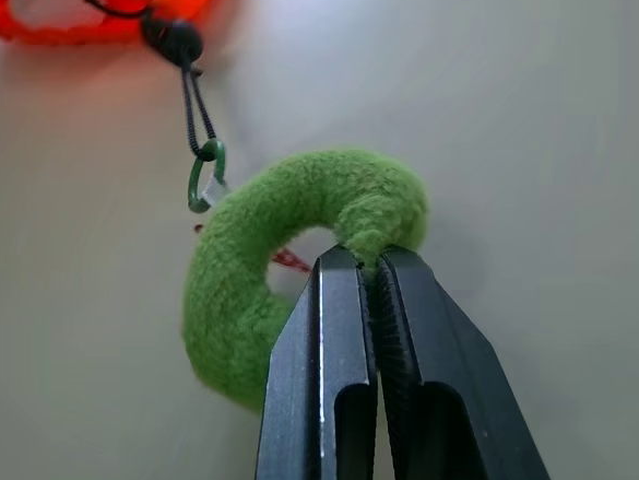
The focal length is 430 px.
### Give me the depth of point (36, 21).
0.209m

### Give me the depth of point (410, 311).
0.069m

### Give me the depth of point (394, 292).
0.075m

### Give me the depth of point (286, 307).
0.095m

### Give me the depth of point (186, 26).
0.179m

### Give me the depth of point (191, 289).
0.096m

